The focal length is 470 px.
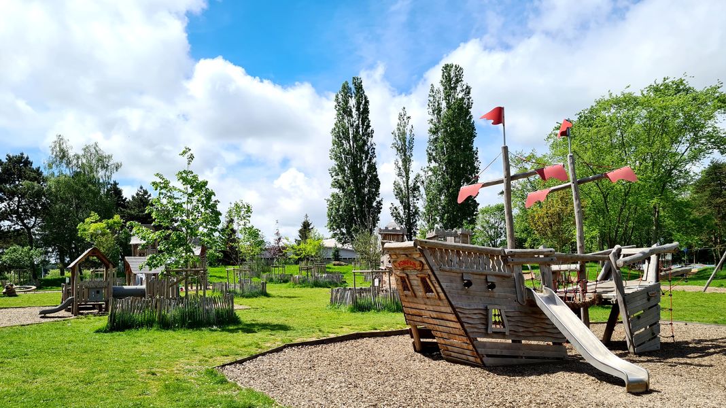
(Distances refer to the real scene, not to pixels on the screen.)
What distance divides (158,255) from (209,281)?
18874 millimetres

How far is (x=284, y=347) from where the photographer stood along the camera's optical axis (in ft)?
32.2

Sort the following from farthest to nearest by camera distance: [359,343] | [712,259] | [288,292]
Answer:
[712,259] > [288,292] > [359,343]

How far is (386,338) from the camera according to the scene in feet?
36.7

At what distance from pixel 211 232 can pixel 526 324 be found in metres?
8.94

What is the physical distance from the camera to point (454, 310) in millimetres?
7566

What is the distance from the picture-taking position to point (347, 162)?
43.8 meters

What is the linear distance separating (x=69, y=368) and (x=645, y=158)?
106ft

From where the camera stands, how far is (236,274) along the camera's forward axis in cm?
3541

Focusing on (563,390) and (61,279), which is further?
(61,279)

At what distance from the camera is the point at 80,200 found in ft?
143

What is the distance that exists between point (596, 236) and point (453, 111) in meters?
15.2

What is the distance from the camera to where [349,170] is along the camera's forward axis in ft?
144

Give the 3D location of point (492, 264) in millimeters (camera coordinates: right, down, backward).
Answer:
(2240, 1052, -8172)

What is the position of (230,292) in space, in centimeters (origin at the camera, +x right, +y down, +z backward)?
(-628, 416, -2233)

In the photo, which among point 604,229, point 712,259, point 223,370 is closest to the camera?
point 223,370

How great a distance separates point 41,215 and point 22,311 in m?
33.1

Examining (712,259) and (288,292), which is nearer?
(288,292)

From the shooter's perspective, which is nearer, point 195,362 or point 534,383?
point 534,383

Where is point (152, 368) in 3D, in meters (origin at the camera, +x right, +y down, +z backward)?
(-3.48, 2.73, -7.82)

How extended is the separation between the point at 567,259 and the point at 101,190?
46.7 meters

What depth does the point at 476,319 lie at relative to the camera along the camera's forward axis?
7766mm

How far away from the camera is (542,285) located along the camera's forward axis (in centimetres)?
847
